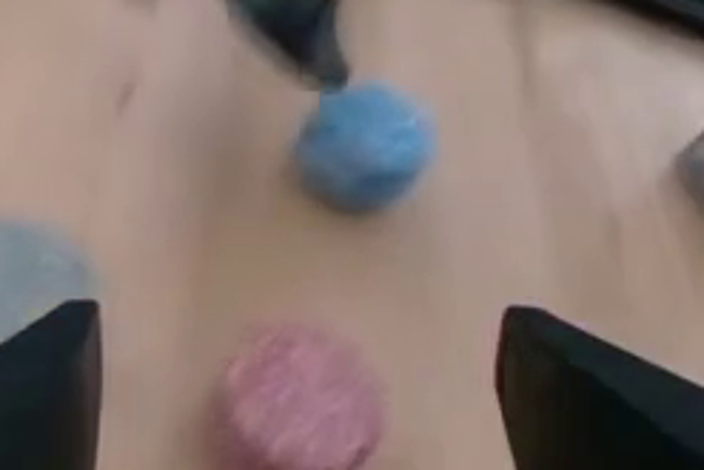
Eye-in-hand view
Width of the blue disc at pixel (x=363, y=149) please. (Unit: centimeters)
Around 5.7 cm across.
